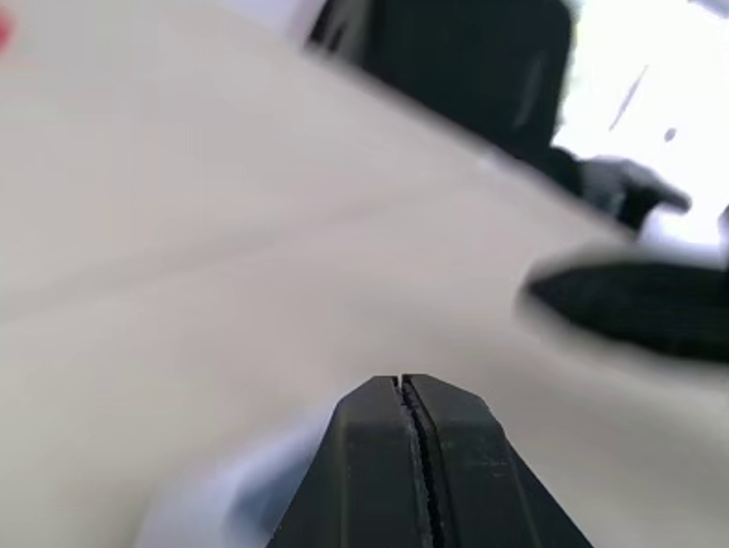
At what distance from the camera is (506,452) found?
0.237 ft

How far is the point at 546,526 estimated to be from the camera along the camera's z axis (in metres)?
0.065

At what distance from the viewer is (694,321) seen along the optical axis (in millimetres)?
204

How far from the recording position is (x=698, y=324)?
20.3 centimetres

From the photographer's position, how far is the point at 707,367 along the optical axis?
0.679 feet

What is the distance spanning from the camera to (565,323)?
0.709ft

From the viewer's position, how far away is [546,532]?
0.064m

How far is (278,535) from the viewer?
0.064 metres
